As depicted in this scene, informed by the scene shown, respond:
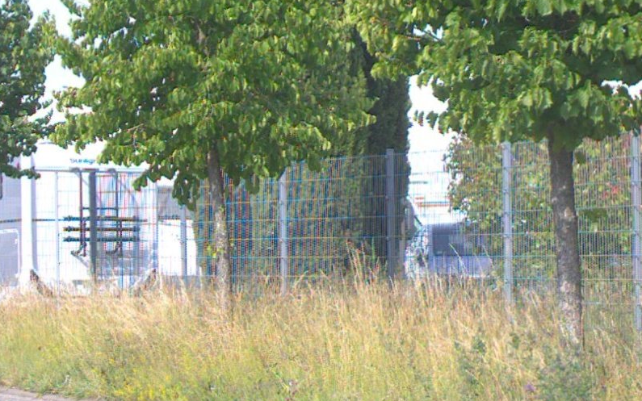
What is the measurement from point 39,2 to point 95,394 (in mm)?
8366

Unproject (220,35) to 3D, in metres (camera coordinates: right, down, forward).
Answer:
(-0.87, -1.43, 24.00)

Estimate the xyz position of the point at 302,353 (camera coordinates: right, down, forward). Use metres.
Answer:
(-0.15, 1.17, 21.28)

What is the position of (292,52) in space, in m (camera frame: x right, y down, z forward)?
(-0.24, -1.23, 23.20)

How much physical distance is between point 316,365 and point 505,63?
5000 millimetres

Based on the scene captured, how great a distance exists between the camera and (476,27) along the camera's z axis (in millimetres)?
15125

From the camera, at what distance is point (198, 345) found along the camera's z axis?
76.4ft

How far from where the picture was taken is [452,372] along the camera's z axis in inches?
651

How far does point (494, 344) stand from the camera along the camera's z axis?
1580cm

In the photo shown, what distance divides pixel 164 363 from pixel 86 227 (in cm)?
1761

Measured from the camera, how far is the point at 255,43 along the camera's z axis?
916 inches

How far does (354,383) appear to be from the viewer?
19464 millimetres

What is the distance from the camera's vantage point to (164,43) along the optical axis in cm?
2416

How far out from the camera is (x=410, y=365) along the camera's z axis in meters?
18.5

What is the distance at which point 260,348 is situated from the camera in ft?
70.1

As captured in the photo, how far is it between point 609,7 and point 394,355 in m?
3.93
